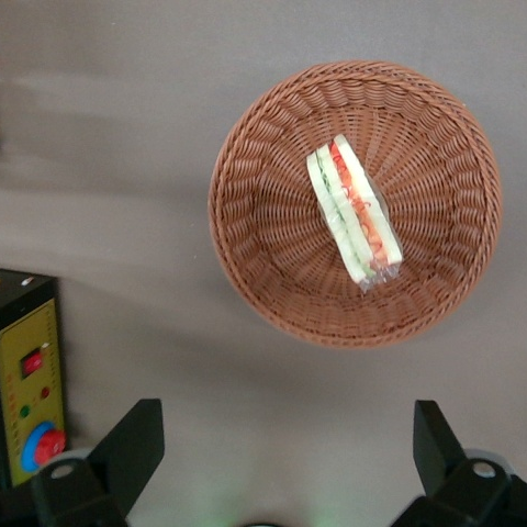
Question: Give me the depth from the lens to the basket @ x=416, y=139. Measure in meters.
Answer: 0.441 meters.

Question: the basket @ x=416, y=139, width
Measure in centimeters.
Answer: 28.8 centimeters.

